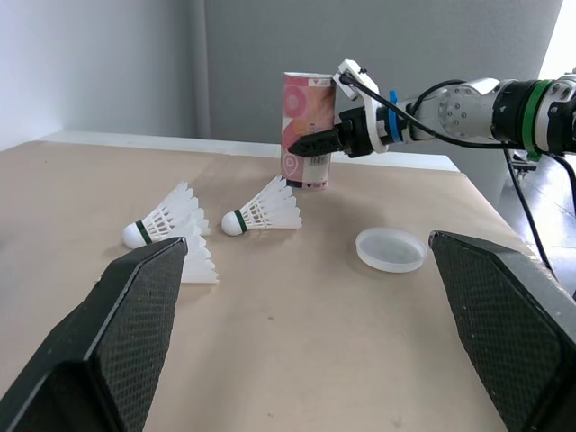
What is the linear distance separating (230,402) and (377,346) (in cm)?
10.7

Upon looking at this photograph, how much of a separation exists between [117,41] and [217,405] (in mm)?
902

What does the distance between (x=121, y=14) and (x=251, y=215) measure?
0.751 metres

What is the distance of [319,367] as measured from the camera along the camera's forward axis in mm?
233

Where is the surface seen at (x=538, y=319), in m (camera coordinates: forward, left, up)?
(0.060, -0.043, -0.018)

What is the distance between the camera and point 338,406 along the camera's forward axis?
0.208 metres

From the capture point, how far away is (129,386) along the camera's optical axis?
0.210 feet

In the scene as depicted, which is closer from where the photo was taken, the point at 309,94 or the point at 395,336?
the point at 395,336

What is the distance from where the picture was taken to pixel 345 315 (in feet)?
0.912

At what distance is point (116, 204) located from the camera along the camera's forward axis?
17.72 inches

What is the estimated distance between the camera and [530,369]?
6.2cm

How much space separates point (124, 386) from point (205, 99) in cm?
113.7

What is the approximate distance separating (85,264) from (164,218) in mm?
84

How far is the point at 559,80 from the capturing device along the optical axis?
0.315m

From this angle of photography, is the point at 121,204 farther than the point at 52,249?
Yes

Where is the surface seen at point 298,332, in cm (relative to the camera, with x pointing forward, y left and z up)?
(26.1, -0.6, -8.6)

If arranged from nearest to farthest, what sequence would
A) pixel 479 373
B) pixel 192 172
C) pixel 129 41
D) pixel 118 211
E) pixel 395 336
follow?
pixel 479 373
pixel 395 336
pixel 118 211
pixel 192 172
pixel 129 41

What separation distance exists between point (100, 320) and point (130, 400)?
1.7 cm

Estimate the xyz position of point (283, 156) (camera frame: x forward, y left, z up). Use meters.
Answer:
(0.509, 0.011, 0.087)

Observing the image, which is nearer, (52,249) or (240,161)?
(52,249)

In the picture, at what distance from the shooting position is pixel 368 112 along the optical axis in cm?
42.6

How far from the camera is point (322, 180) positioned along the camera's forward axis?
50.8 cm

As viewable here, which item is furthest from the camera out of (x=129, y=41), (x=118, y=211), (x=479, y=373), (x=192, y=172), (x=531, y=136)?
(x=129, y=41)
